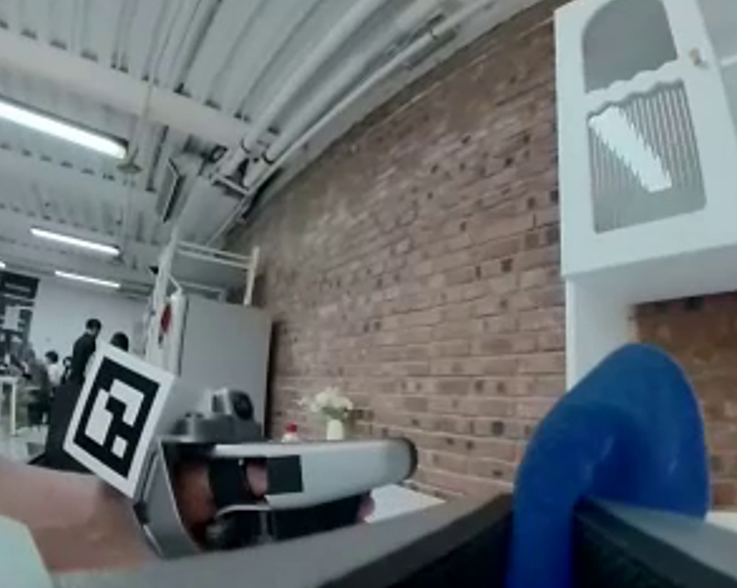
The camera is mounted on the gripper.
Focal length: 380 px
Depth reading at the blue cloth at (544,579), in inches?
=> 3.2 inches
Point (657,584) or point (240,91), farther from camera?
=> point (240,91)
Tell me whether point (406,539) is closer to the camera than point (210,199).
=> yep
Q: distance between the blue cloth at (544,579) and point (662,385), in inches?
=> 2.7 inches
